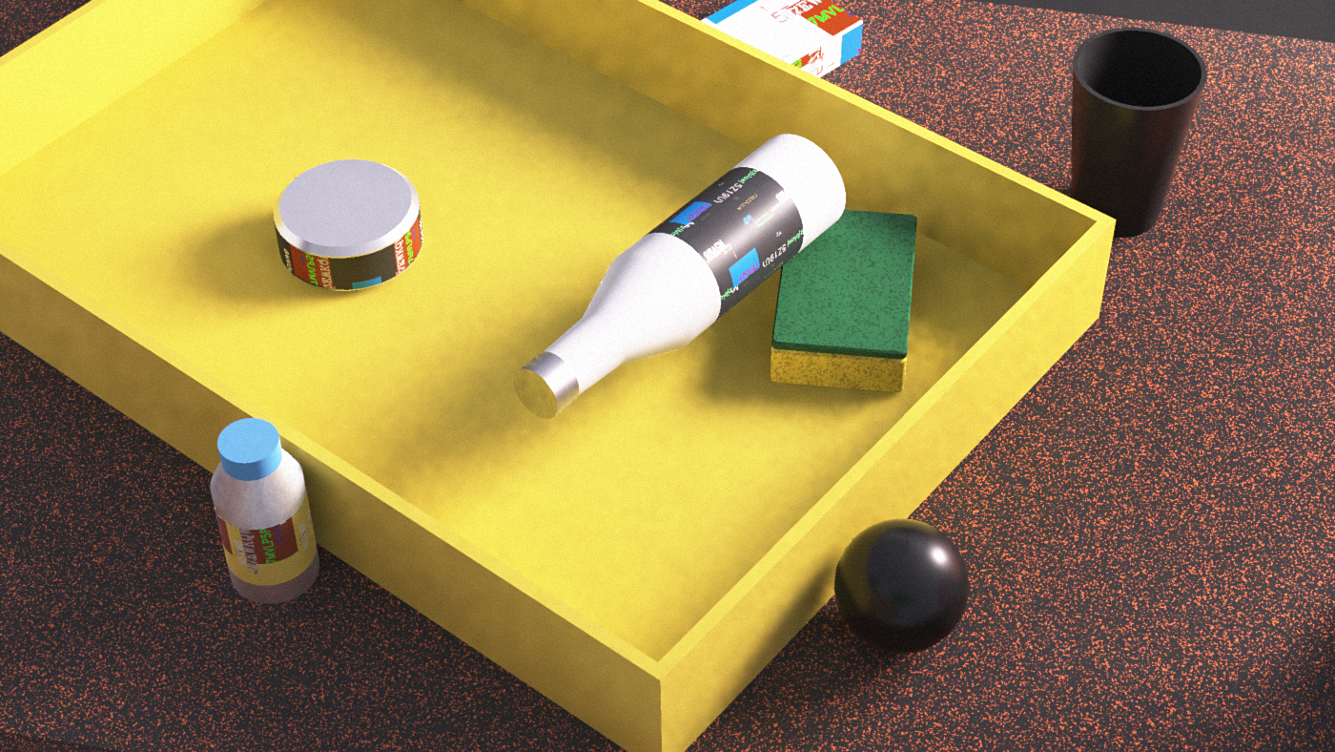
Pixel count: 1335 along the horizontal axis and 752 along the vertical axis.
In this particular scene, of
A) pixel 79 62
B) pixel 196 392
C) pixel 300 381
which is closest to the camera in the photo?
pixel 196 392

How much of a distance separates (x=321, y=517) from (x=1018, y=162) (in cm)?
50.1

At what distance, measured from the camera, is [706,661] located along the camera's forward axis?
42.50 inches

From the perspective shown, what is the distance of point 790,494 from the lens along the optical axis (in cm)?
121.9

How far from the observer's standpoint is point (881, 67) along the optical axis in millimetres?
1478

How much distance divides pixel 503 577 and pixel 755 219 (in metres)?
0.26

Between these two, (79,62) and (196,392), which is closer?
(196,392)

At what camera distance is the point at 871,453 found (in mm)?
1142

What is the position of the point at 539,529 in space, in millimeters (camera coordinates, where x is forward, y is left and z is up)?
(1204, 68, -81)

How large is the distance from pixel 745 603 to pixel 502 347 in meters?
0.28

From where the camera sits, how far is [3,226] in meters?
1.37

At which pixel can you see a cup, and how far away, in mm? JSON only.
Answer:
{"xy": [1128, 137], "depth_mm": 1297}

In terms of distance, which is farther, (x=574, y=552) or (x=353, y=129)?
(x=353, y=129)

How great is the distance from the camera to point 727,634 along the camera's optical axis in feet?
3.56

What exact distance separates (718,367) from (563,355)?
145 mm

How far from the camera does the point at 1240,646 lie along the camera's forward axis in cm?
115.0

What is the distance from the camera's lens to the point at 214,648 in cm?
115.5

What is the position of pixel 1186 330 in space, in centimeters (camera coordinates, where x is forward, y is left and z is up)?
(130.7, -29.7, 2.6)
